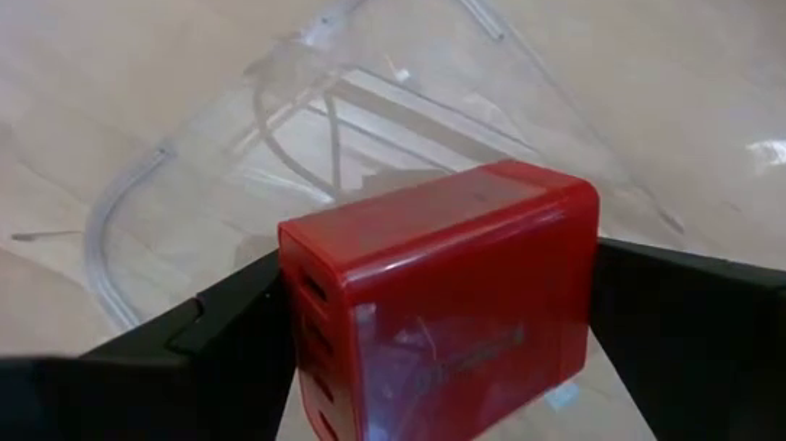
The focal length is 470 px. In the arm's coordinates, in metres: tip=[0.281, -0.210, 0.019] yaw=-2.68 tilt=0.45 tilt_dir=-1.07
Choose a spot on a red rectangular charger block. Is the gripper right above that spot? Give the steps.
Red rectangular charger block: pixel (440, 300)
Where the gripper would land: (449, 258)
Offset right in the image ≈ -0.004 m
Offset up in the image ≈ -0.004 m
Image right, in the arm's axes = (cos(yaw), sin(yaw)) = (cos(-2.68), sin(-2.68)) = (-0.895, -0.445)
Image up, in the arm's axes = (-sin(yaw), cos(yaw)) = (0.445, -0.895)
Move = offset right · image right + offset up · image up = -0.004 · (-0.895, -0.445) + (-0.004) · (0.445, -0.895) = (0.002, 0.005) m
New position = tip + move = (0.281, -0.210) + (0.002, 0.005) = (0.283, -0.205) m
Length of the move = √(0.002² + 0.005²) = 0.005 m
Lined up (within 0.02 m)? 0.005 < 0.02, so yes
